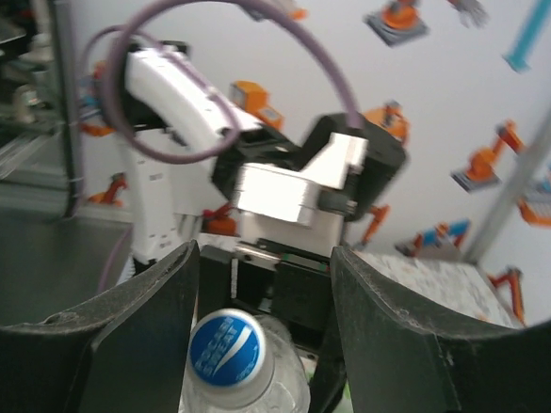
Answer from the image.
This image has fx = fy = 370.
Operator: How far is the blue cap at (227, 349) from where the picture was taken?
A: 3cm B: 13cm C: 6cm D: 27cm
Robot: B
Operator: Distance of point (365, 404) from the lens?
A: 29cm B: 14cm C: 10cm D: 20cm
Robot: C
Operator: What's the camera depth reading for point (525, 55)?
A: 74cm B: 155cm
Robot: A
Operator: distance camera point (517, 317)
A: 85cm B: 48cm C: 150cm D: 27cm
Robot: A
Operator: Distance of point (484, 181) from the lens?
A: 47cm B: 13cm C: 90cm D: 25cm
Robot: C
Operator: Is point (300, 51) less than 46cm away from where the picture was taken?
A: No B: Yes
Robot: A
